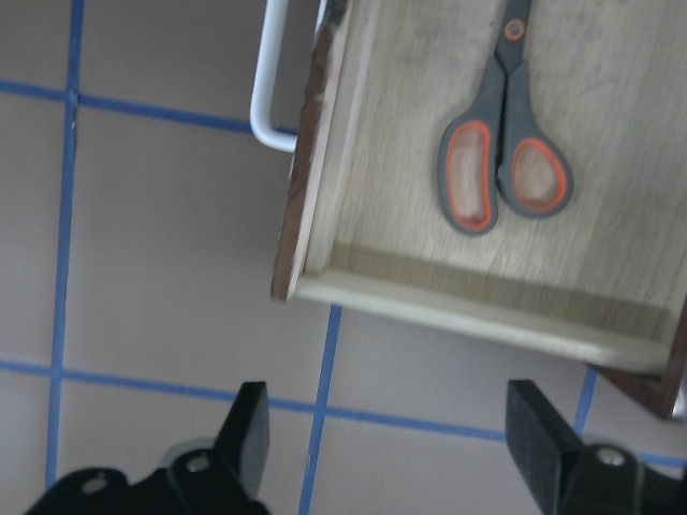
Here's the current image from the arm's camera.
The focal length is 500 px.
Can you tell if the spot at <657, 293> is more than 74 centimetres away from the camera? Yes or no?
No.
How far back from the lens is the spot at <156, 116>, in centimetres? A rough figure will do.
Approx. 41 centimetres.
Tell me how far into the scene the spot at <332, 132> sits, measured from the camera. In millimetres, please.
Approx. 260 millimetres.
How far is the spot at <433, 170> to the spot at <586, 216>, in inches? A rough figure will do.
Approx. 4 inches.
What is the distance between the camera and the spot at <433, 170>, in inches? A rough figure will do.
Approx. 12 inches.
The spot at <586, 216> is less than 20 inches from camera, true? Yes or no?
Yes.
